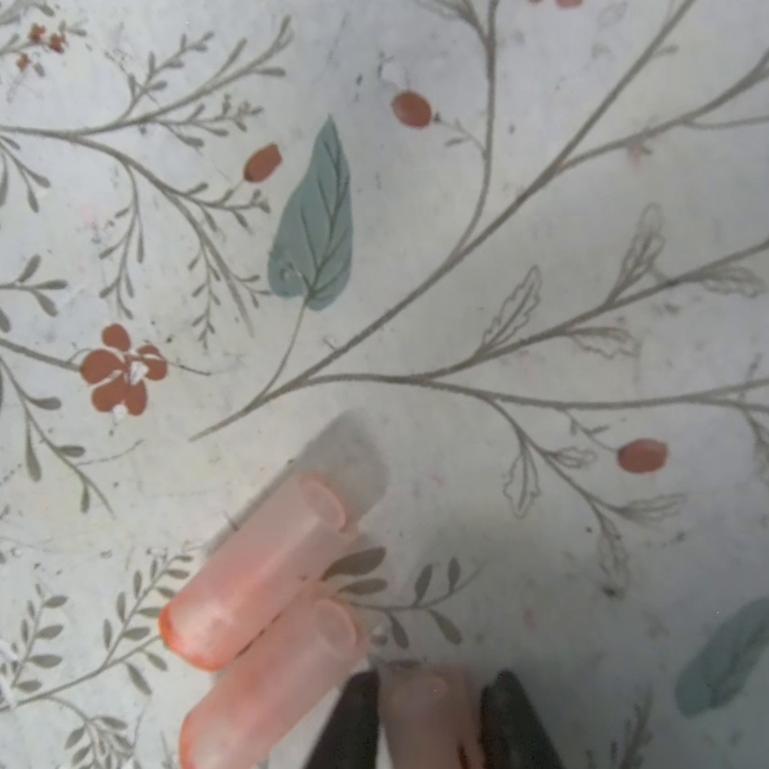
### What's the grasp width for the pink pen cap at x=296, y=532? Answer in a sentence.
That'd be about 1.6 cm.

### In this picture, how far from the camera is the pink pen cap at x=296, y=532? Answer in a sentence.
The depth is 9.7 cm.

### In the real world, how long is the pink pen cap at x=296, y=532? Tell me briefly.
Around 4.1 cm long.

